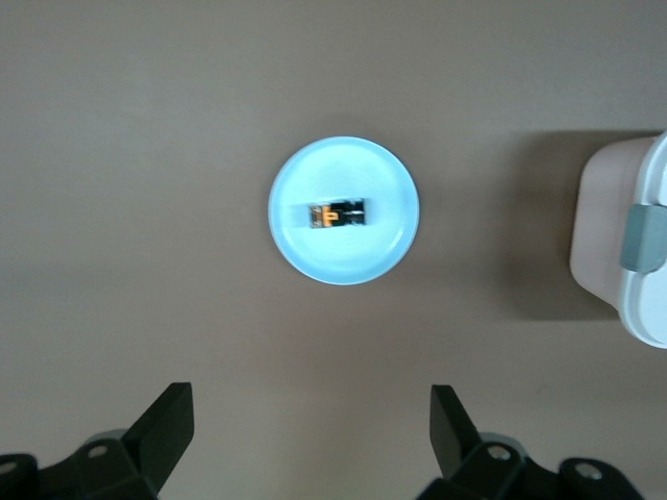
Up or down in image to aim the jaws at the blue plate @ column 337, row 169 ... up
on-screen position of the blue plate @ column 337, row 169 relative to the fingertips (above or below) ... above
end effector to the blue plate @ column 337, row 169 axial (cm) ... 35.8
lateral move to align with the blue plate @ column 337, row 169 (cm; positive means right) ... 1.0
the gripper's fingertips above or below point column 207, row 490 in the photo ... above
